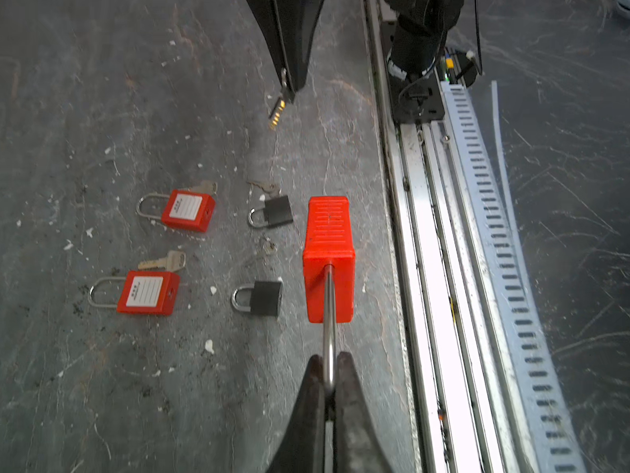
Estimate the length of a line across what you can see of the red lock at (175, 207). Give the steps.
Physical size ≈ 4.2 cm
Opposite edges: (172, 227), (178, 189)
Size in pixels = √((178 − 172)² + (227 − 189)²) = 38 px
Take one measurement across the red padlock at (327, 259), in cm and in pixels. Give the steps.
Physical size ≈ 2.0 cm
Opposite edges: (303, 259), (354, 259)
Size in pixels = 354 − 303 = 51 px
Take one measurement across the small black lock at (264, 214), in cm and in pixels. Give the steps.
Physical size ≈ 5.4 cm
Opposite edges: (248, 218), (290, 208)
Size in pixels = √((290 − 248)² + (218 − 208)²) = 43 px
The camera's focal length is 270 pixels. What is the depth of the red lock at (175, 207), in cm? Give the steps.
Distance = focal length × physical size ÷ size in pixels = 270 × 4.2 ÷ 38 = 29.8 cm
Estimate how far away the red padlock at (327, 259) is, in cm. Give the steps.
Distance = focal length × physical size ÷ size in pixels = 270 × 2.0 ÷ 51 = 10.6 cm
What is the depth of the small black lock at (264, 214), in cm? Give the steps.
Distance = focal length × physical size ÷ size in pixels = 270 × 5.4 ÷ 43 = 33.9 cm
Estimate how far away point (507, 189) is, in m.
0.33
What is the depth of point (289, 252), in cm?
30.4
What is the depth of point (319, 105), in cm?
38.8
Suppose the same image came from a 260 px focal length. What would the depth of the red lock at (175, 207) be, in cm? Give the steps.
Distance = focal length × physical size ÷ size in pixels = 260 × 4.2 ÷ 38 = 28.7 cm
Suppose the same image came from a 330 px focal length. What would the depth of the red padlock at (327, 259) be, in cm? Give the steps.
Distance = focal length × physical size ÷ size in pixels = 330 × 2.0 ÷ 51 = 12.9 cm
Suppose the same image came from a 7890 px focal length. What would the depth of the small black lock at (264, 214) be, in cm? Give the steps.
Distance = focal length × physical size ÷ size in pixels = 7890 × 5.4 ÷ 43 = 990.8 cm
